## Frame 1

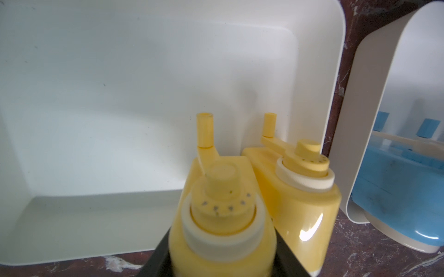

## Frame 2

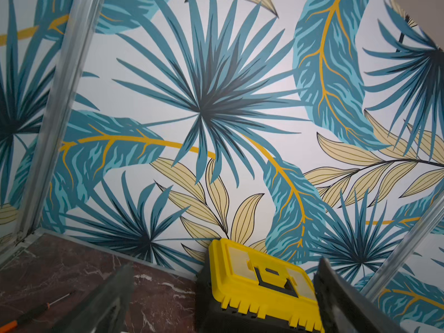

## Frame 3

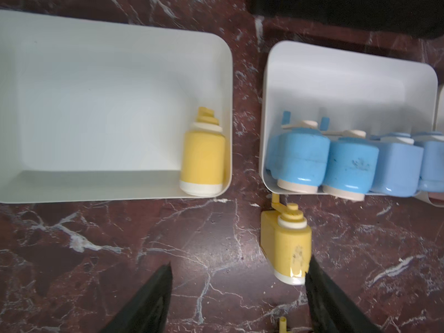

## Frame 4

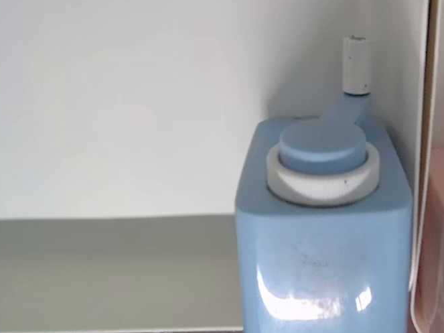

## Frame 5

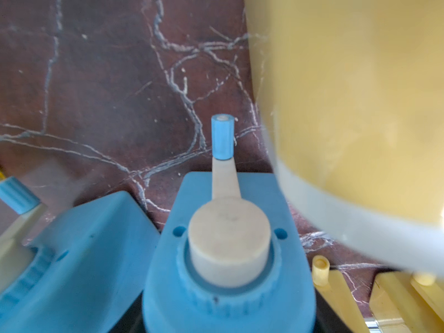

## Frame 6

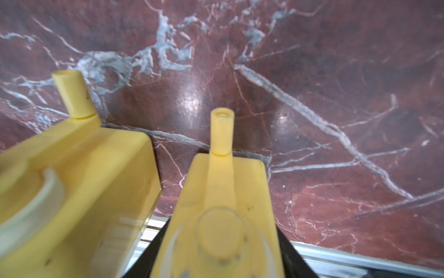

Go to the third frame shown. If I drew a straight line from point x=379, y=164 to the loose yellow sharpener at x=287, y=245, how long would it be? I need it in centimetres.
15.7
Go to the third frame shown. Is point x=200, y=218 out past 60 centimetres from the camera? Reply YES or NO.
NO.
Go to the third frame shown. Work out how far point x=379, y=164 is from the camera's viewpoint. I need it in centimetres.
22.5
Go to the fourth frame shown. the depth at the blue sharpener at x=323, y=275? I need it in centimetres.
13.2
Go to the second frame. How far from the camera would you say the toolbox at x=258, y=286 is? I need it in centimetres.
46.0
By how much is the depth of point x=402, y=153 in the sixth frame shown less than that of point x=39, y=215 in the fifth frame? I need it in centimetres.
2.2
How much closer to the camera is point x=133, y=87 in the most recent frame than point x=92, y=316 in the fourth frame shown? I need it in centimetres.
12.7
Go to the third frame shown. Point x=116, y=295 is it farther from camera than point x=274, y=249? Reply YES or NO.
YES.
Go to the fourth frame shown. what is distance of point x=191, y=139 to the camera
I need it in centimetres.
21.1
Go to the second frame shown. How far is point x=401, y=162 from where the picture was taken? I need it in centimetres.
62.9
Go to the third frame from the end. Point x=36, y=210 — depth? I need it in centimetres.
24.6
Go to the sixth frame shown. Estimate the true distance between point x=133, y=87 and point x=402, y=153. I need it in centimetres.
16.0
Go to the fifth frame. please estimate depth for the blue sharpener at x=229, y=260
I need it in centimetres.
5.1
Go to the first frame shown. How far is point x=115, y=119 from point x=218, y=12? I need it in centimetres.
12.1
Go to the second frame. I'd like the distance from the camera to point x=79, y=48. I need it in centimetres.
40.1
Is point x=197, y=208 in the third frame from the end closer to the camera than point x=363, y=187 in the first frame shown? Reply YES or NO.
NO.
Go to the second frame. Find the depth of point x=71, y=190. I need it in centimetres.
51.2
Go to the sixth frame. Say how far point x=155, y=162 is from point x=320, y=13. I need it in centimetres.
11.9
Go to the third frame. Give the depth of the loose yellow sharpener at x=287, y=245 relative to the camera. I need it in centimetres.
21.0
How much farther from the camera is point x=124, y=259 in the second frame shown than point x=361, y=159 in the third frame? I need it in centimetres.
35.3
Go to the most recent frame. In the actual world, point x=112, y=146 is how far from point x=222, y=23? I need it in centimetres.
8.2
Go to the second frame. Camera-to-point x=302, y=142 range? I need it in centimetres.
56.3
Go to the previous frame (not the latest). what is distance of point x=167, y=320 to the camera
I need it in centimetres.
5.1
